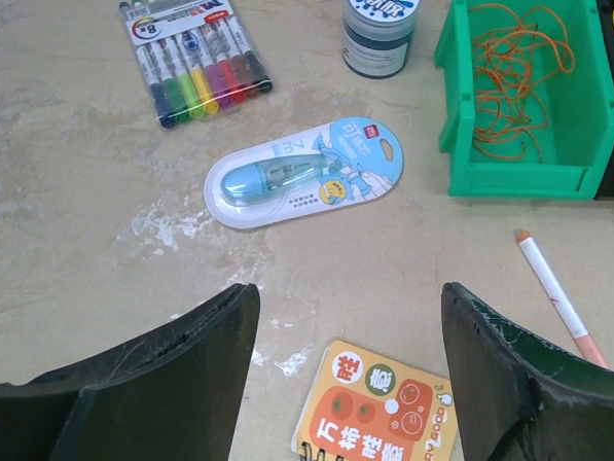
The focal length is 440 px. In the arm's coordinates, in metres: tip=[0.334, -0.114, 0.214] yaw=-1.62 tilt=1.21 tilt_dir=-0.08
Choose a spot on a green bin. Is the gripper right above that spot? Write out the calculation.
Green bin: at (520, 181)
Spot straight below the gripper: (341, 348)
Error right in the picture ≈ 0.138 m
Error up in the picture ≈ 0.123 m
Picture right, in the arm's axes = (cos(yaw), sin(yaw)) = (cos(-1.62), sin(-1.62)) = (-0.049, -0.999)
Picture up, in the arm's axes = (-sin(yaw), cos(yaw)) = (0.999, -0.049)
Move = error right × picture right + error up × picture up = 0.138 × (-0.049, -0.999) + 0.123 × (0.999, -0.049) = (0.116, -0.144) m
Target = tip + move = (0.334, -0.114) + (0.116, -0.144) = (0.450, -0.258) m
Distance to move = √(0.116² + (-0.144)²) = 0.185 m
Lined up (within 0.02 m)? 0.185 ≥ 0.02, so no
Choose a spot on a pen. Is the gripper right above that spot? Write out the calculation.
Pen: at (558, 296)
Spot straight below the gripper: (341, 348)
Error right in the picture ≈ 0.173 m
Error up in the picture ≈ 0.040 m
Picture right, in the arm's axes = (cos(yaw), sin(yaw)) = (cos(-1.62), sin(-1.62)) = (-0.049, -0.999)
Picture up, in the arm's axes = (-sin(yaw), cos(yaw)) = (0.999, -0.049)
Move = error right × picture right + error up × picture up = 0.173 × (-0.049, -0.999) + 0.040 × (0.999, -0.049) = (0.031, -0.175) m
Target = tip + move = (0.334, -0.114) + (0.031, -0.175) = (0.365, -0.289) m
Distance to move = √(0.031² + (-0.175)²) = 0.178 m
Lined up (within 0.02 m)? 0.178 ≥ 0.02, so no
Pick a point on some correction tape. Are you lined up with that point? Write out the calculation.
Correction tape: at (304, 172)
Spot straight below the gripper: (341, 348)
Error right in the picture ≈ -0.033 m
Error up in the picture ≈ 0.137 m
Picture right, in the arm's axes = (cos(yaw), sin(yaw)) = (cos(-1.62), sin(-1.62)) = (-0.049, -0.999)
Picture up, in the arm's axes = (-sin(yaw), cos(yaw)) = (0.999, -0.049)
Move = error right × picture right + error up × picture up = -0.033 × (-0.049, -0.999) + 0.137 × (0.999, -0.049) = (0.138, 0.026) m
Target = tip + move = (0.334, -0.114) + (0.138, 0.026) = (0.472, -0.088) m
Distance to move = √(0.138² + 0.026²) = 0.140 m
Lined up (within 0.02 m)? 0.140 ≥ 0.02, so no
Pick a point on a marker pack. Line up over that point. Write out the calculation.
Marker pack: at (195, 49)
Spot straight below the gripper: (341, 348)
Error right in the picture ≈ -0.137 m
Error up in the picture ≈ 0.255 m
Picture right, in the arm's axes = (cos(yaw), sin(yaw)) = (cos(-1.62), sin(-1.62)) = (-0.049, -0.999)
Picture up, in the arm's axes = (-sin(yaw), cos(yaw)) = (0.999, -0.049)
Move = error right × picture right + error up × picture up = -0.137 × (-0.049, -0.999) + 0.255 × (0.999, -0.049) = (0.261, 0.124) m
Target = tip + move = (0.334, -0.114) + (0.261, 0.124) = (0.595, 0.010) m
Distance to move = √(0.261² + 0.124²) = 0.289 m
Lined up before moving (within 0.02 m)? 0.289 ≥ 0.02, so no
